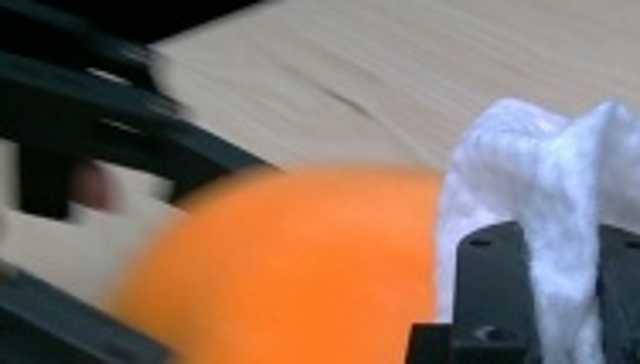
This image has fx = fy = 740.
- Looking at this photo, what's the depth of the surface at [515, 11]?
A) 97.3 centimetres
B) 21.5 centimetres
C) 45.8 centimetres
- C
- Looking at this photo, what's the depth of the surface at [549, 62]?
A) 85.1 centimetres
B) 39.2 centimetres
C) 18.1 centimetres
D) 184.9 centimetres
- B
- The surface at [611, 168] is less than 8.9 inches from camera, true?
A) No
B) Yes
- B
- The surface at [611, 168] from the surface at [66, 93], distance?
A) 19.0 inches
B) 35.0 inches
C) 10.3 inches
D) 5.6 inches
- D
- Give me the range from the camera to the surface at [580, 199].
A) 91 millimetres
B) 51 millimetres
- A
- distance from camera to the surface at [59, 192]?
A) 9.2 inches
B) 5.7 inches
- A
